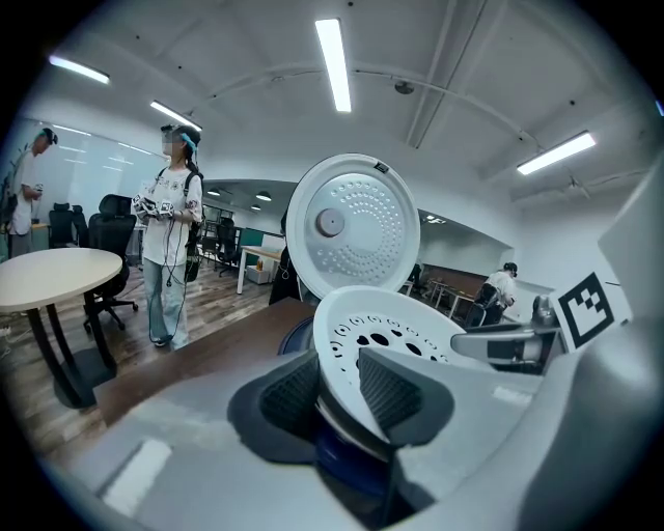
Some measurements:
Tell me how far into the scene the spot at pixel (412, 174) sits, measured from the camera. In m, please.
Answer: 2.482 m
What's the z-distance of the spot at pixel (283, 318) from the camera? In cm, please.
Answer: 57.7 cm
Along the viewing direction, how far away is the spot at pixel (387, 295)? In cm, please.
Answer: 21.3 cm
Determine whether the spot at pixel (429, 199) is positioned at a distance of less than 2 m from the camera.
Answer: no
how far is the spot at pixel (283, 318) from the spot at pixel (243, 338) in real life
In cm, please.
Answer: 19.2 cm
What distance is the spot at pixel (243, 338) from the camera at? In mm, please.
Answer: 396 mm
